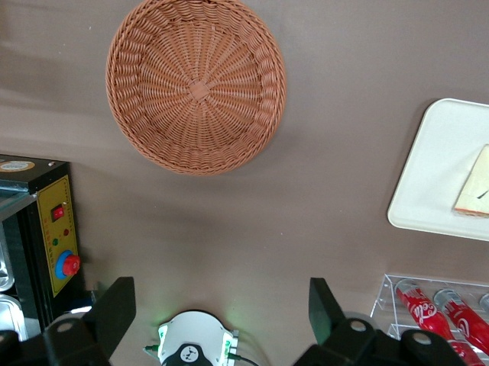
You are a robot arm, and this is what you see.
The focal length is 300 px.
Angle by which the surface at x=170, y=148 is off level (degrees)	58
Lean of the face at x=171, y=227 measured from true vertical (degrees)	90
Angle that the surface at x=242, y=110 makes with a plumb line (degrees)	86
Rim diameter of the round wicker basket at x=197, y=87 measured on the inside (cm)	27.5
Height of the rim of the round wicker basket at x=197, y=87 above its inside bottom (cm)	4.6
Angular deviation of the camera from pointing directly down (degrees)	21
